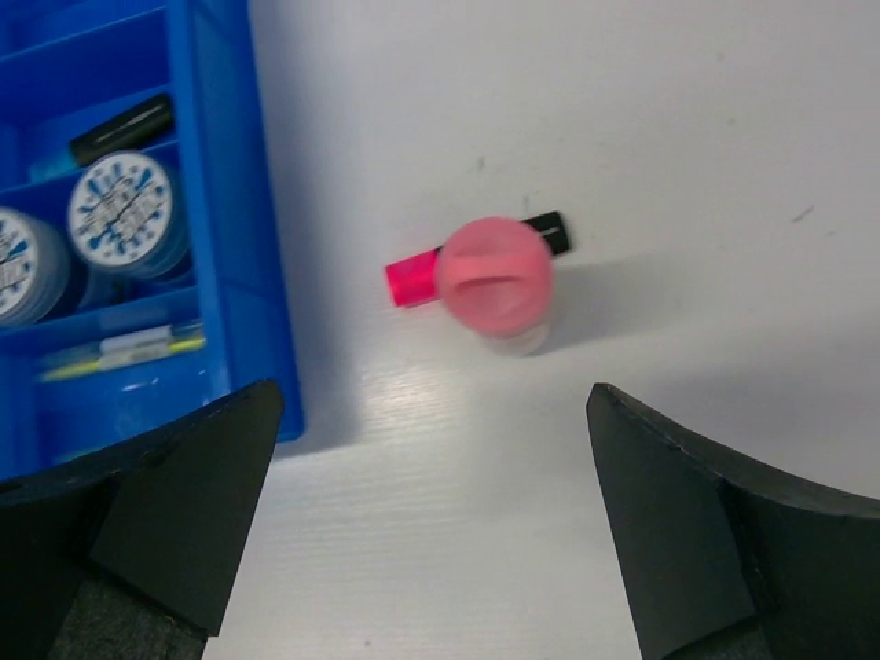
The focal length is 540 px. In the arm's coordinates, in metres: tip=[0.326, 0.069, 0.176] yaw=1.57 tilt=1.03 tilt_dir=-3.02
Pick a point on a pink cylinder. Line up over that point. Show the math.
Pink cylinder: at (497, 261)
Spot straight below the gripper: (500, 400)
Error right in the image ≈ 0.015 m
Error up in the image ≈ 0.045 m
Image right, in the arm's axes = (cos(yaw), sin(yaw)) = (cos(1.57), sin(1.57)) = (0.001, 1.000)
Image up, in the arm's axes = (-sin(yaw), cos(yaw)) = (-1.000, 0.001)
Move = error right × image right + error up × image up = 0.015 × (0.001, 1.000) + 0.045 × (-1.000, 0.001) = (-0.045, 0.015) m
New position = tip + move = (0.326, 0.069) + (-0.045, 0.015) = (0.281, 0.084) m
Distance to move = √((-0.045)² + 0.015²) = 0.047 m
Lined up to begin with (within 0.02 m)? 0.047 ≥ 0.02, so no
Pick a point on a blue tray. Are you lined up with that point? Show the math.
Blue tray: at (80, 61)
Spot straight below the gripper: (500, 400)
Error right in the image ≈ -0.250 m
Error up in the image ≈ 0.206 m
Image right, in the arm's axes = (cos(yaw), sin(yaw)) = (cos(1.57), sin(1.57)) = (0.001, 1.000)
Image up, in the arm's axes = (-sin(yaw), cos(yaw)) = (-1.000, 0.001)
Move = error right × image right + error up × image up = -0.250 × (0.001, 1.000) + 0.206 × (-1.000, 0.001) = (-0.206, -0.250) m
New position = tip + move = (0.326, 0.069) + (-0.206, -0.250) = (0.120, -0.181) m
Distance to move = √((-0.206)² + (-0.250)²) = 0.324 m
Lined up (within 0.02 m)? 0.324 ≥ 0.02, so no
